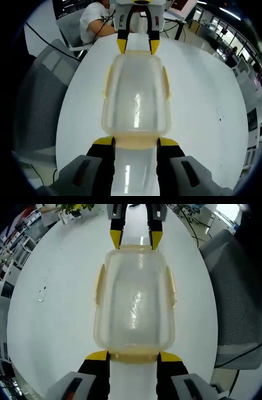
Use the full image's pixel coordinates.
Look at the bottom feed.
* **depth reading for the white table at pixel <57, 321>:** 0.221 m
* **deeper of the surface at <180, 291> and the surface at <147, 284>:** the surface at <180, 291>
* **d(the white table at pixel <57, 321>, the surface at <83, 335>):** 0.104 m
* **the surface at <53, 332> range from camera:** 0.211 m
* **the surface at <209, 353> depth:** 0.172 m
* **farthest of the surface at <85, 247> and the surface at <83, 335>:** the surface at <85, 247>
